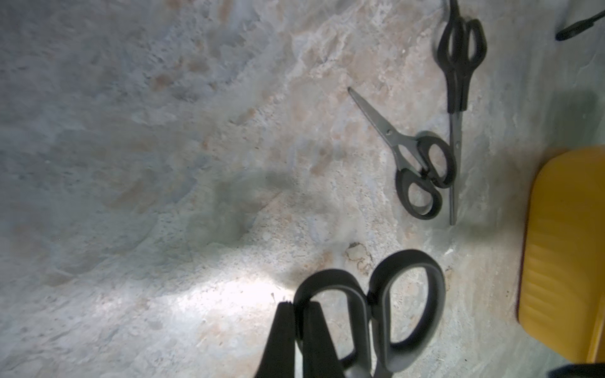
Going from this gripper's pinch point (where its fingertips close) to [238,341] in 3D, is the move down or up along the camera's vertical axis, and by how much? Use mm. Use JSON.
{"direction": "down", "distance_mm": 34}

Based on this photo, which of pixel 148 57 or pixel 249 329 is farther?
pixel 249 329

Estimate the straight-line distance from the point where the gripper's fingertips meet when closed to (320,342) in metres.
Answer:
0.027

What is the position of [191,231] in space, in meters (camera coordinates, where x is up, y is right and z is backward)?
(-0.019, -0.055, -0.110)

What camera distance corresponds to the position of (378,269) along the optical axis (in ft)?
0.339

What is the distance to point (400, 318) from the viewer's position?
0.186 meters

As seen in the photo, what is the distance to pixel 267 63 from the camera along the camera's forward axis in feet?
0.367

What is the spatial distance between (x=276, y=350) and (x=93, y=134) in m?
0.108

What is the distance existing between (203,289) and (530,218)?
0.346 metres

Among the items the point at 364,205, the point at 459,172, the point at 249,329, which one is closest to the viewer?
the point at 249,329

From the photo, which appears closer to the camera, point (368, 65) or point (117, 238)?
point (117, 238)

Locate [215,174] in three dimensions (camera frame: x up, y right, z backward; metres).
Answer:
(0.009, -0.043, -0.110)

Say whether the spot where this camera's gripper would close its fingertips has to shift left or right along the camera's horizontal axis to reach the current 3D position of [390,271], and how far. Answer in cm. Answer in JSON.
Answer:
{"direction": "right", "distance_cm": 4.4}

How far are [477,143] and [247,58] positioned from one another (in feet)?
0.685

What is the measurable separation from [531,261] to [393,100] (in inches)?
10.55

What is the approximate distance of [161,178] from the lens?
0.101 m

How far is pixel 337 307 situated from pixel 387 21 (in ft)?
0.608

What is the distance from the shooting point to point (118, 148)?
0.093m

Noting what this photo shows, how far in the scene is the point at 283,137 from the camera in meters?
0.121

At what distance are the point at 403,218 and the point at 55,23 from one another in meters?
0.213

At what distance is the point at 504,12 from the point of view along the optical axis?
0.179 metres

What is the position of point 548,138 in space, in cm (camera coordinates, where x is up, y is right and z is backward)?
(5.8, 28.6, -24.3)

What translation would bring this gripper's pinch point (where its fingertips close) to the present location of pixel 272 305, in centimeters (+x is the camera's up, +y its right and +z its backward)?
(-1.6, -1.6, -3.9)

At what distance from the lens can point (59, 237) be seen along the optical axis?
90 millimetres

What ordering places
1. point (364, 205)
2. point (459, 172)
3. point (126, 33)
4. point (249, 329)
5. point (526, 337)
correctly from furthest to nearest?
point (526, 337), point (459, 172), point (364, 205), point (249, 329), point (126, 33)

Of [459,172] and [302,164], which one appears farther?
[459,172]

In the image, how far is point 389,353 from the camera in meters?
0.114
